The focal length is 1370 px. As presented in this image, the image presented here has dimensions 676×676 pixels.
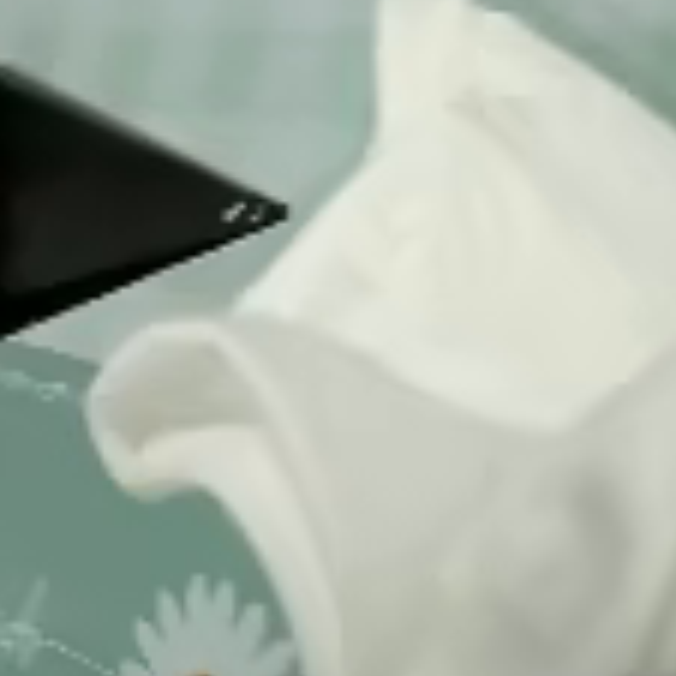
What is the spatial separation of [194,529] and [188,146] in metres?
0.170

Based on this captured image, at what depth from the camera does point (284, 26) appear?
0.581 m

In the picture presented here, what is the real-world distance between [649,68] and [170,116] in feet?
0.823

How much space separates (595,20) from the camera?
0.467 meters

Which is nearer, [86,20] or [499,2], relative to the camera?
[499,2]

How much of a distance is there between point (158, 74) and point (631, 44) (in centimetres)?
25.6

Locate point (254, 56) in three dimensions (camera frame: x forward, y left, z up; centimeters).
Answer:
(59.2, 3.5, 11.8)

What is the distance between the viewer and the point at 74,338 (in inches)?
25.75

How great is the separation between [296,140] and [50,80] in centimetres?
19.0

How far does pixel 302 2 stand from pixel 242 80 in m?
0.043

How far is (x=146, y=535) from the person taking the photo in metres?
0.595

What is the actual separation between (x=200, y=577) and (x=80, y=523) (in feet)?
0.292

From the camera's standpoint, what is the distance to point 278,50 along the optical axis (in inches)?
22.90

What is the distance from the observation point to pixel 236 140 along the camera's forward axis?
59.1cm

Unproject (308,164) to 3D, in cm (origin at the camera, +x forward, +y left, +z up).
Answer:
(55.7, 1.2, 6.9)

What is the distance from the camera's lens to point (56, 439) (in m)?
0.652

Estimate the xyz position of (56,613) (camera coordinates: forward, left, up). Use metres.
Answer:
(0.631, 0.131, -0.128)

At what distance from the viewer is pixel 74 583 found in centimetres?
62.5

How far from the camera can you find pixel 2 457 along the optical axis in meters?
0.682
